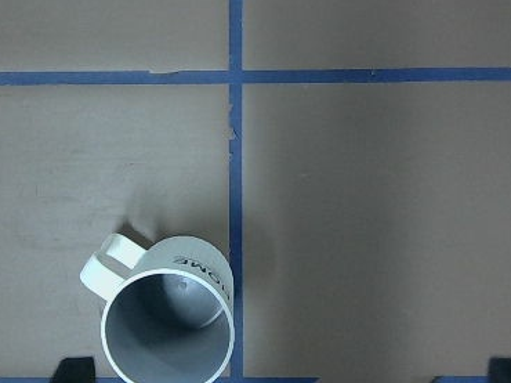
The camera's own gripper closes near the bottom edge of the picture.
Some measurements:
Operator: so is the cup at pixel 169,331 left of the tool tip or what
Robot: Yes
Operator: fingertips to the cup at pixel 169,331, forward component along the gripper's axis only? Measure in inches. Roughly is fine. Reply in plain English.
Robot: Only counting the approach direction, the cup at pixel 169,331 is forward of the fingertip plane by 12 in.
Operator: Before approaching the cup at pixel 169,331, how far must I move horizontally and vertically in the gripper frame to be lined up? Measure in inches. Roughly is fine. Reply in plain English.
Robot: To center the cup at pixel 169,331 on the tool axis, the gripper moves 3 in left and 5 in down.
